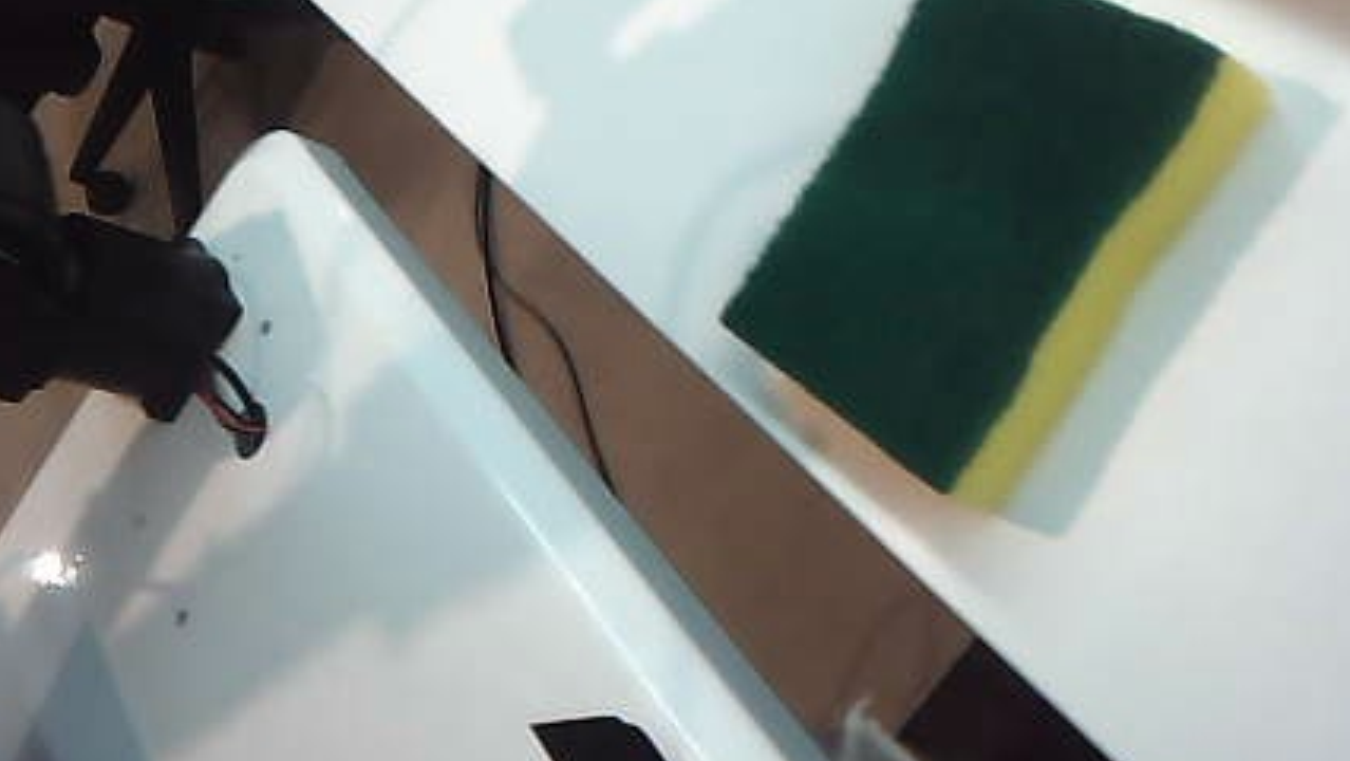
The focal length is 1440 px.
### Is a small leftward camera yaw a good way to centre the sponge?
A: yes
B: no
B

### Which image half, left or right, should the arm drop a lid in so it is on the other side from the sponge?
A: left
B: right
A

